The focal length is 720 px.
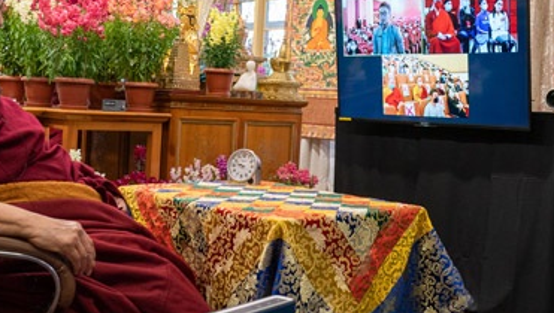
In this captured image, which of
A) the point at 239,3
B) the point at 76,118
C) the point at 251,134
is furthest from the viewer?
the point at 239,3

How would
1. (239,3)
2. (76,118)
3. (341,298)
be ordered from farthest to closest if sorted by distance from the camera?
1. (239,3)
2. (76,118)
3. (341,298)

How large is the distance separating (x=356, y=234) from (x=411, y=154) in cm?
229

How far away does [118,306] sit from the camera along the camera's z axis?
1417 mm

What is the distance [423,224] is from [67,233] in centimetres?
94

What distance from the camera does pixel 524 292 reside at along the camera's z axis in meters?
3.32

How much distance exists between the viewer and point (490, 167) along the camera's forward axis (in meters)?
3.50

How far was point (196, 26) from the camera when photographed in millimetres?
3554

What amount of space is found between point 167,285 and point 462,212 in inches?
96.5

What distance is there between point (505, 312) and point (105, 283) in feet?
8.05

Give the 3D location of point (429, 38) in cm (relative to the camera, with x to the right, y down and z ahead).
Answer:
(77, -60, 355)

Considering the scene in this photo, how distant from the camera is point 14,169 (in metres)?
1.50

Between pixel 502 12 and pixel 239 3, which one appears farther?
pixel 239 3

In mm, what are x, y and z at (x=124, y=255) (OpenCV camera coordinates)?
(-304, 199, 1493)

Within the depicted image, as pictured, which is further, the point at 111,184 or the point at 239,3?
the point at 239,3

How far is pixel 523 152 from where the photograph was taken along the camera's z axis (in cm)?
332

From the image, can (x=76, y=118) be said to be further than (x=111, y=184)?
Yes

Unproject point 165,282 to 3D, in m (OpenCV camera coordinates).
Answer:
(-0.22, 0.25, 1.49)

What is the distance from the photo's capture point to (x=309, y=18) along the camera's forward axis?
5707 mm

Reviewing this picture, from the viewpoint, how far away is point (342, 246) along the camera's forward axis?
1699 millimetres

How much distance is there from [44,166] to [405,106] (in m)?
2.49

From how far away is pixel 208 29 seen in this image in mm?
3596

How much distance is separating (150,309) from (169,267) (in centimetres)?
11
